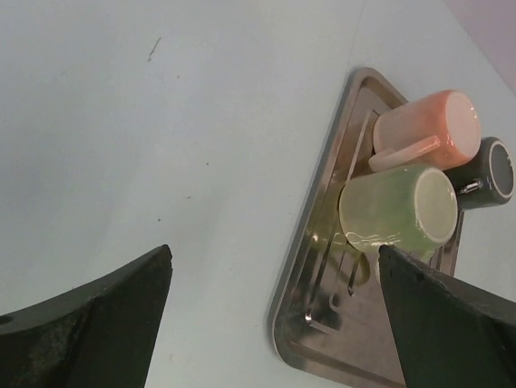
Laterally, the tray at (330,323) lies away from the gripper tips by 55mm right.
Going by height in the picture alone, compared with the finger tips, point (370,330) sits lower.
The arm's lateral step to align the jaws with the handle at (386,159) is 121mm right.
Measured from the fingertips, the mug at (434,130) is 291mm away.
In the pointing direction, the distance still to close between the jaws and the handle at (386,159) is 208mm.
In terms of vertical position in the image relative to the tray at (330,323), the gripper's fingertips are further up.
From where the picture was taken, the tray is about 356mm away.
